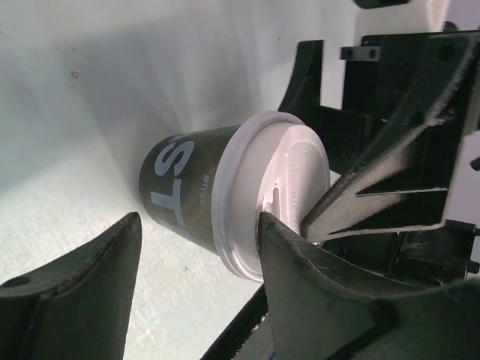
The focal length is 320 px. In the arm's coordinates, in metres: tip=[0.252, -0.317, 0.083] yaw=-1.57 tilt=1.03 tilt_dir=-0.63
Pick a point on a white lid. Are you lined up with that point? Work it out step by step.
White lid: at (271, 172)
Spot straight below the gripper: (198, 219)
Error right in the picture ≈ 0.020 m
Error up in the picture ≈ 0.022 m
Picture right, in the arm's axes = (cos(yaw), sin(yaw)) = (cos(-1.57), sin(-1.57)) = (0.001, -1.000)
Picture up, in the arm's axes = (-sin(yaw), cos(yaw)) = (1.000, 0.001)
Move = error right × picture right + error up × picture up = 0.020 × (0.001, -1.000) + 0.022 × (1.000, 0.001) = (0.022, -0.020) m
New position = tip + move = (0.252, -0.317) + (0.022, -0.020) = (0.274, -0.337) m
Distance to move = √(0.022² + (-0.020)²) = 0.030 m
Lined up (within 0.02 m)? 0.030 ≥ 0.02, so no
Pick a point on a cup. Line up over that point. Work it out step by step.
Cup: at (223, 174)
Spot straight below the gripper: (198, 219)
Error right in the picture ≈ 0.002 m
Error up in the picture ≈ 0.022 m
Picture right, in the arm's axes = (cos(yaw), sin(yaw)) = (cos(-1.57), sin(-1.57)) = (0.001, -1.000)
Picture up, in the arm's axes = (-sin(yaw), cos(yaw)) = (1.000, 0.001)
Move = error right × picture right + error up × picture up = 0.002 × (0.001, -1.000) + 0.022 × (1.000, 0.001) = (0.022, -0.002) m
New position = tip + move = (0.252, -0.317) + (0.022, -0.002) = (0.274, -0.319) m
Distance to move = √(0.022² + (-0.002)²) = 0.022 m
Already lined up (within 0.02 m)? 0.022 ≥ 0.02, so no
